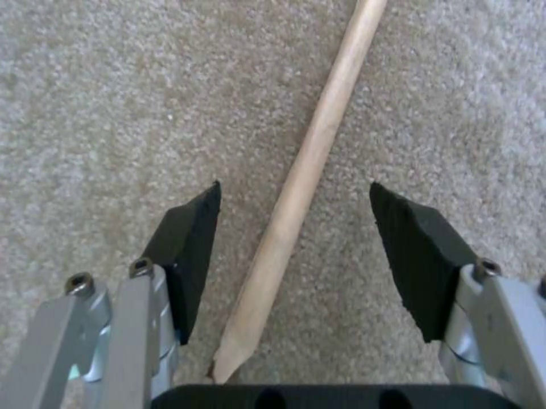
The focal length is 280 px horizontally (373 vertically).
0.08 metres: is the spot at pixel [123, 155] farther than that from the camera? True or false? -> True
